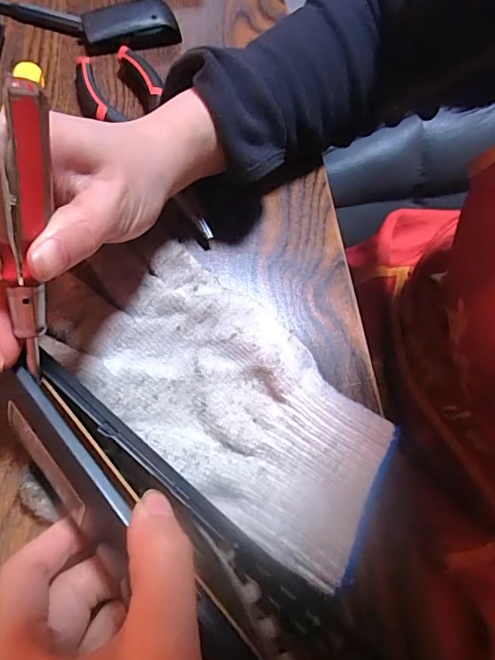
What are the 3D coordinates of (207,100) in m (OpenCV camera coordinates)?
(-0.020, -0.110, 0.220)

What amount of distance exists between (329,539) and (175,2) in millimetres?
387

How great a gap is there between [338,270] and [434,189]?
34.0cm

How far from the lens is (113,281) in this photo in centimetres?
23.4

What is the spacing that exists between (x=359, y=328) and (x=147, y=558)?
0.171 metres

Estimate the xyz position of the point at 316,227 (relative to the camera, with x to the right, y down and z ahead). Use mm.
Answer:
(40, -63, 290)

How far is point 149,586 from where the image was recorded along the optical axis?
133 mm

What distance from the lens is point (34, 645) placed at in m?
0.137

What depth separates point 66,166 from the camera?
0.168m

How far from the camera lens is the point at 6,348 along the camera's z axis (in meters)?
0.160

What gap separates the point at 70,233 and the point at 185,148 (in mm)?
89

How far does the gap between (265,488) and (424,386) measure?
0.690ft

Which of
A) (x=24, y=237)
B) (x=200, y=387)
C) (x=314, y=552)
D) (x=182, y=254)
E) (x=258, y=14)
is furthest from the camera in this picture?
(x=258, y=14)

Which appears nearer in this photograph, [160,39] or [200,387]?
[200,387]

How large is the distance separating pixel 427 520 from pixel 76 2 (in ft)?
1.554

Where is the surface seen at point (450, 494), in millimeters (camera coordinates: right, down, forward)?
(147, 121, 383)

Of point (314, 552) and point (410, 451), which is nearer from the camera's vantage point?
point (314, 552)

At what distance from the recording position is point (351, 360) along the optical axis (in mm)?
258

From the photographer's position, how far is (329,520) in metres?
0.209

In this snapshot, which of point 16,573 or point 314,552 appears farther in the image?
point 314,552

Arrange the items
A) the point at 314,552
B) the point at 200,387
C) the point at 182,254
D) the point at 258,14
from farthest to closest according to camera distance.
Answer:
the point at 258,14 → the point at 182,254 → the point at 200,387 → the point at 314,552

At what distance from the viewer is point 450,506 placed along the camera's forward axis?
380mm

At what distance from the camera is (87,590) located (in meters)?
0.178
